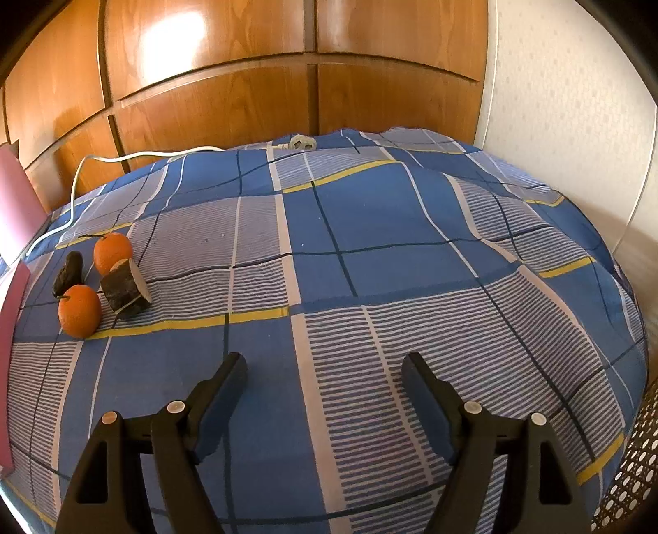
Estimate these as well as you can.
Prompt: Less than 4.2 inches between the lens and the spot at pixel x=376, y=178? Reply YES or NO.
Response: NO

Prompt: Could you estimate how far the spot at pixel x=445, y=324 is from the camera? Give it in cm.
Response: 14 centimeters or so.

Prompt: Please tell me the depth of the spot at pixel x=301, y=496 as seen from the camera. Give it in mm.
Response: Around 74 millimeters.

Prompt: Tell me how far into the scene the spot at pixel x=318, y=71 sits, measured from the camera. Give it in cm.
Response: The spot at pixel x=318, y=71 sits about 32 centimeters away.

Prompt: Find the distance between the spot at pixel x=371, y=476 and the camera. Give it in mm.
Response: Estimated at 80 millimeters.

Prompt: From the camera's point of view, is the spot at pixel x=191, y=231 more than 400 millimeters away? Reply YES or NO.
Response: NO

